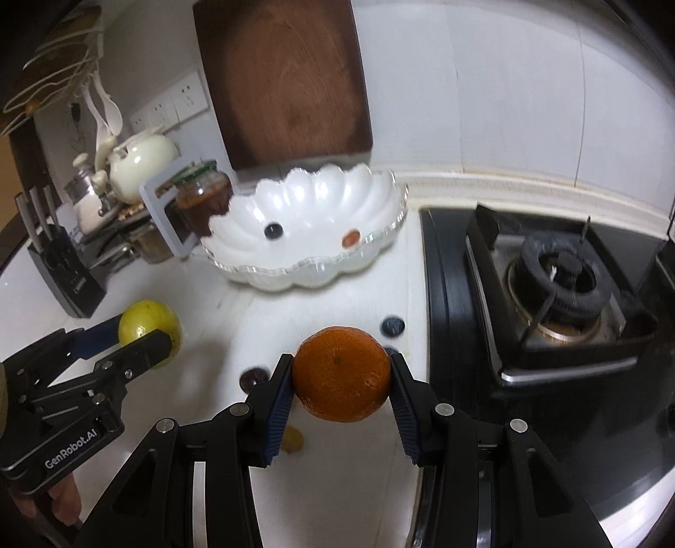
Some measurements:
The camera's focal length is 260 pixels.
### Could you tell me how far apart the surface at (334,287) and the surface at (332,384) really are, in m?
about 0.208 m

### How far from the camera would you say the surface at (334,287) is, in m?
about 0.300 m

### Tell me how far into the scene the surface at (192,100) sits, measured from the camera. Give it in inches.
about 13.4 in

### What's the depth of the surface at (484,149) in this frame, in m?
about 0.344 m

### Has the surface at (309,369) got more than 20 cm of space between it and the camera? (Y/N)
N

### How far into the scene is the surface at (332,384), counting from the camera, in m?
about 0.096 m

